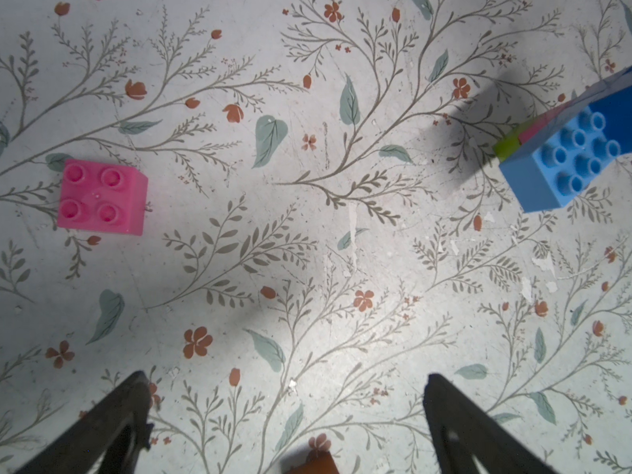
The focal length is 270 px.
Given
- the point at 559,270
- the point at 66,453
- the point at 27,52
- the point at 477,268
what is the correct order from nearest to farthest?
the point at 66,453, the point at 27,52, the point at 477,268, the point at 559,270

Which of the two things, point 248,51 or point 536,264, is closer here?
point 248,51

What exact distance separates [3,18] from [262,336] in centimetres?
21.5

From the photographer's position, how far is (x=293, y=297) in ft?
0.537

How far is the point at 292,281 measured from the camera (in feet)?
0.539

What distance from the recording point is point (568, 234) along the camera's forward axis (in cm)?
22.7

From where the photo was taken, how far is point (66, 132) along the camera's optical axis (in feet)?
0.442

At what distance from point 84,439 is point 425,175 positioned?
8.17 inches

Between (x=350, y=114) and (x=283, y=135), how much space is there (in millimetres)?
48

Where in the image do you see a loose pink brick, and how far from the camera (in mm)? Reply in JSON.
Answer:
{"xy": [102, 198], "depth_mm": 122}

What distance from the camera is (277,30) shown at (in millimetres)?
171

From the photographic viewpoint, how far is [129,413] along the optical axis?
75 millimetres

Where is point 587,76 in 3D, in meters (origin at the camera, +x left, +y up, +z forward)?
(-0.225, 0.126, 0.243)

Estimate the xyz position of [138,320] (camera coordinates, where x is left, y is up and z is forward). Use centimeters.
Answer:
(9.9, -4.4, 13.9)

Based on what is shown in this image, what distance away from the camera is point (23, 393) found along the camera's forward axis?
123mm

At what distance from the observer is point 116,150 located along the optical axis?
0.141m

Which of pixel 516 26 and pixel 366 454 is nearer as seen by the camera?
pixel 366 454

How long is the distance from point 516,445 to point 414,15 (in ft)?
0.782
